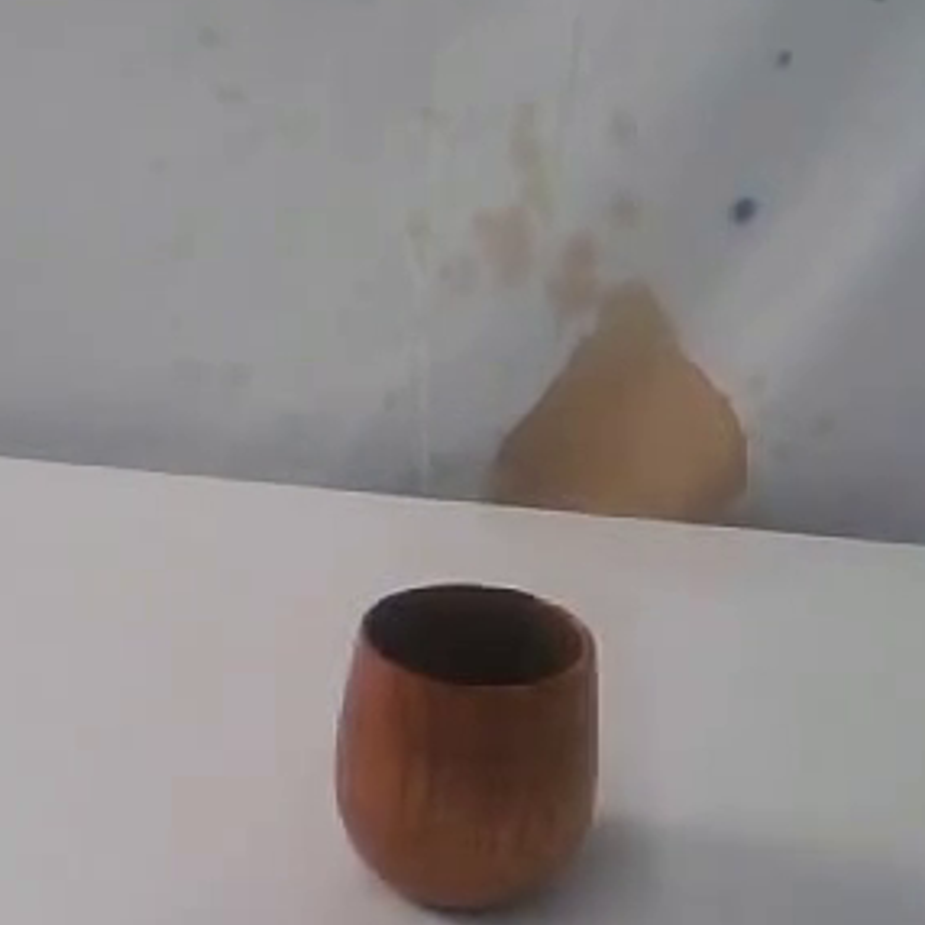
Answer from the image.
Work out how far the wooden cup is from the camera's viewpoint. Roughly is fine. 42 centimeters or so.
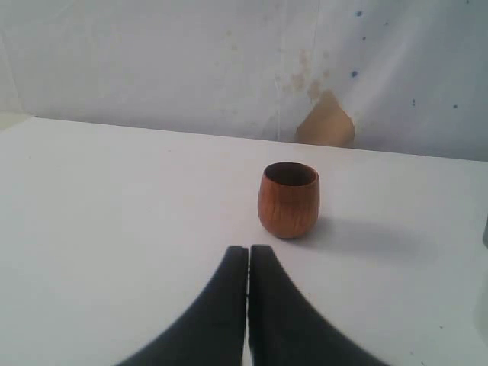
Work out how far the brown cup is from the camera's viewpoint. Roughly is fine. 42 centimeters or so.
